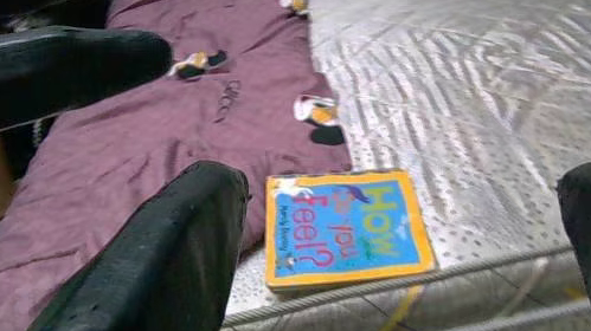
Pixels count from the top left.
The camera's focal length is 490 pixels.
Q: How wide is the book at 339,227, so I know how far to open the claw? Use cm.
A: 18.5 cm
Q: What depth would a depth sensor at the camera report for the book at 339,227? Use cm.
A: 56.7 cm
